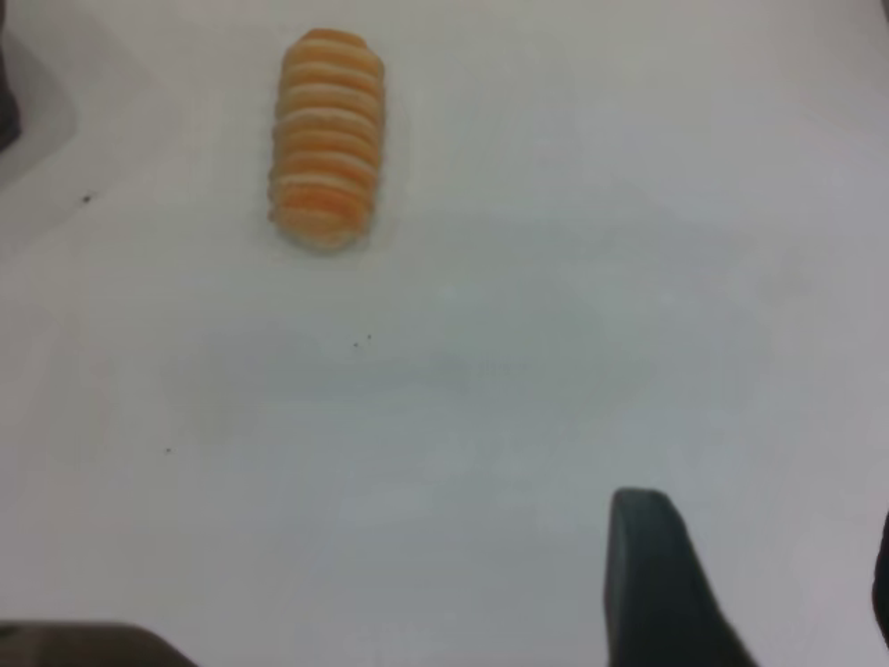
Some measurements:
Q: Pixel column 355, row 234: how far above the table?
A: 1.7cm
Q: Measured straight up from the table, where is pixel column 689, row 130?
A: 0.0cm
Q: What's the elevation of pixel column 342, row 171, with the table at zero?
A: 3.8cm
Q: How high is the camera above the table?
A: 41.8cm
